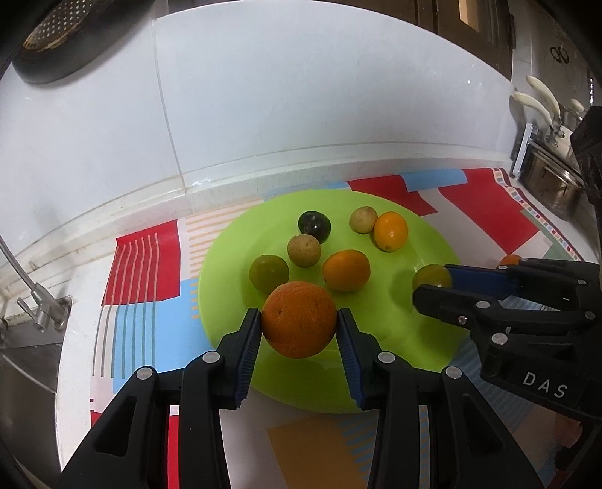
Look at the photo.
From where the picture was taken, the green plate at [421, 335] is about 136 mm away.
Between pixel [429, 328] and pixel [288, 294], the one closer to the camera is pixel [288, 294].
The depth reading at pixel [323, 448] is 98 mm.
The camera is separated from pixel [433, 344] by 126 mm.
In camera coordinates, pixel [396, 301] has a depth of 165 mm.
